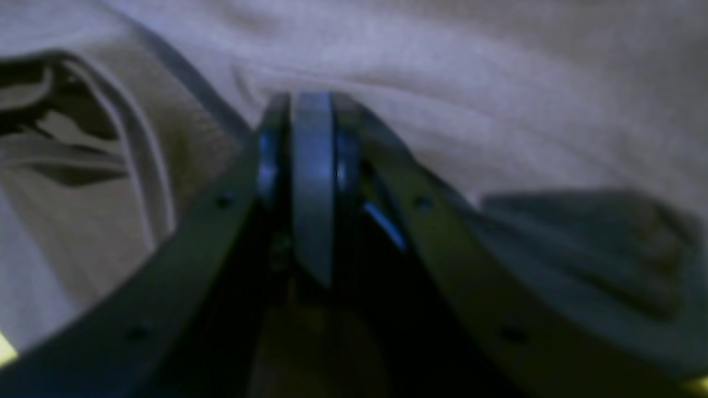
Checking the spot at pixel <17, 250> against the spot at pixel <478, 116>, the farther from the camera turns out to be the spot at pixel <17, 250>.
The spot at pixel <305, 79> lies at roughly 0.12 m from the camera.
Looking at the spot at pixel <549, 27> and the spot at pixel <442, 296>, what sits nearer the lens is the spot at pixel <442, 296>.
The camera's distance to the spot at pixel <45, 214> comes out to 0.14 m.
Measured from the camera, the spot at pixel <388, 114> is 0.12 m away.
